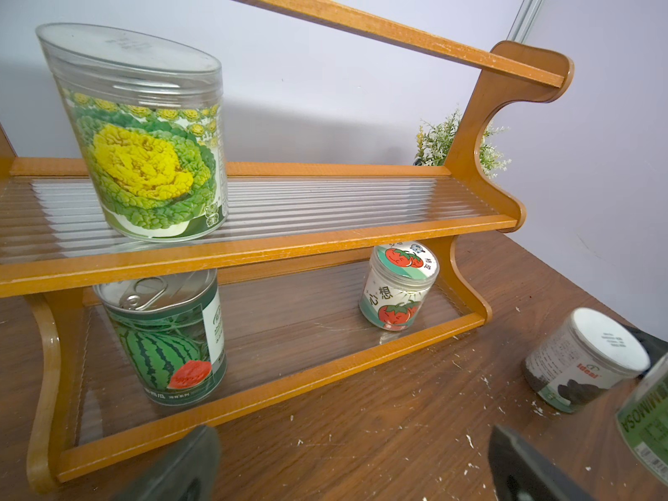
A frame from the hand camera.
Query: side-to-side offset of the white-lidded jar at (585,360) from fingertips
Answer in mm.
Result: Roughly 267mm to the right.
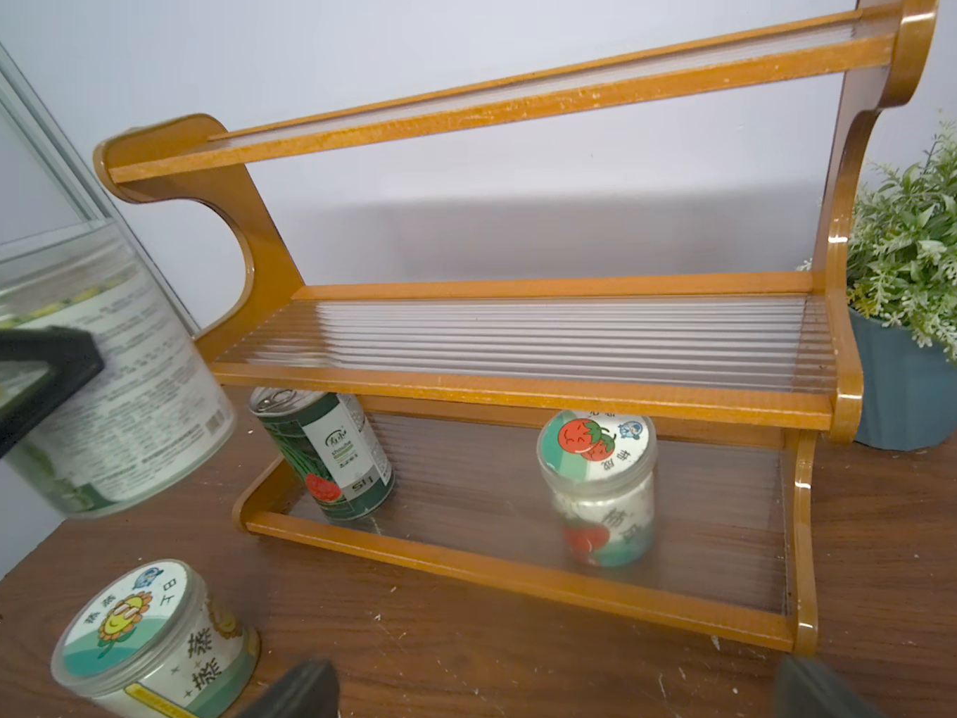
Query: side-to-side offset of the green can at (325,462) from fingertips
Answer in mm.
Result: Roughly 180mm to the left.
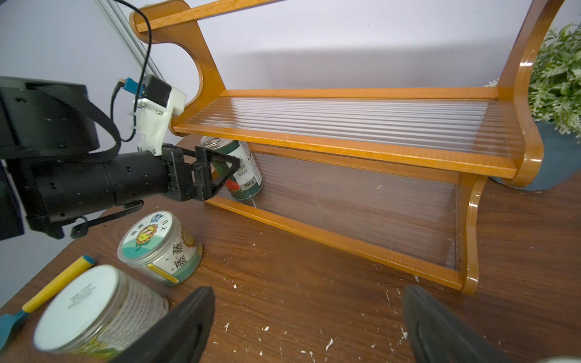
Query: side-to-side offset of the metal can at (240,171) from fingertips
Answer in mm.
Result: Roughly 110mm to the left.
